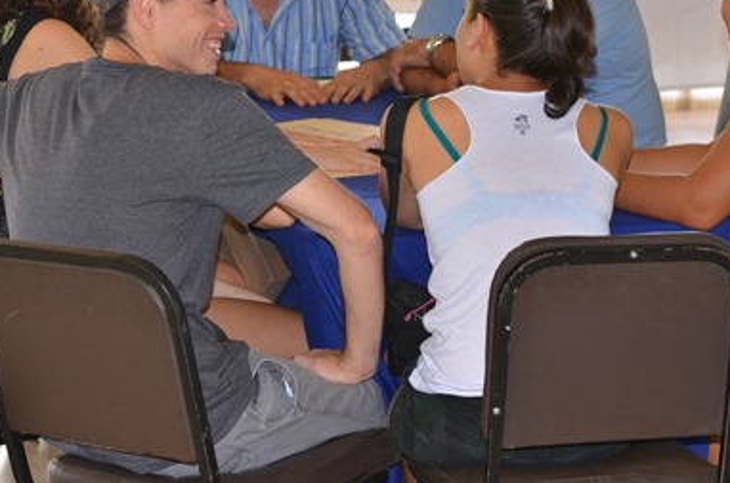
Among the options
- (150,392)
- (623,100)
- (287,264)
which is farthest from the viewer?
(623,100)

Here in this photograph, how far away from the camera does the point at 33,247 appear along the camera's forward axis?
237 cm

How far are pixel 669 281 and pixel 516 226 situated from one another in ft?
0.91

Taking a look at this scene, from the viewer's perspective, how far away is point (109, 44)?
8.57ft

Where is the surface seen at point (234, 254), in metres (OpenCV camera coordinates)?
(-0.24, 0.02, 3.42)

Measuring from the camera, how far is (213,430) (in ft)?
8.23

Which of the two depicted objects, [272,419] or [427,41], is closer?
[272,419]

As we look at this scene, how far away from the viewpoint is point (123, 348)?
2.39 metres

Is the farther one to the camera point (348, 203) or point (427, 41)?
point (427, 41)

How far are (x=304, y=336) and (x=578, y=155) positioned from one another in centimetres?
74

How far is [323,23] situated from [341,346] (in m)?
1.62

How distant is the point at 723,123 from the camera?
445 cm

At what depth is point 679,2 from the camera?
7.67 meters

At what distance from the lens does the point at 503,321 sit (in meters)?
2.38

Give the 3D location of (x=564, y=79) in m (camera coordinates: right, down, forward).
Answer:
(0.30, -0.24, 2.70)

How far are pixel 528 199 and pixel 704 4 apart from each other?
5312mm

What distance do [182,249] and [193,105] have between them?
206mm

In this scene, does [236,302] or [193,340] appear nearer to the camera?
[193,340]

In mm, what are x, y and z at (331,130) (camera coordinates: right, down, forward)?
(-64, -211, 3476)

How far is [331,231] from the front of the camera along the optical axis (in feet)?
8.30

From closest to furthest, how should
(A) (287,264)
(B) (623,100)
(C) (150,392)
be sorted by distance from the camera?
(C) (150,392), (A) (287,264), (B) (623,100)

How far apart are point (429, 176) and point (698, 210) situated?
1.62ft

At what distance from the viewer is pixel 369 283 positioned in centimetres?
258
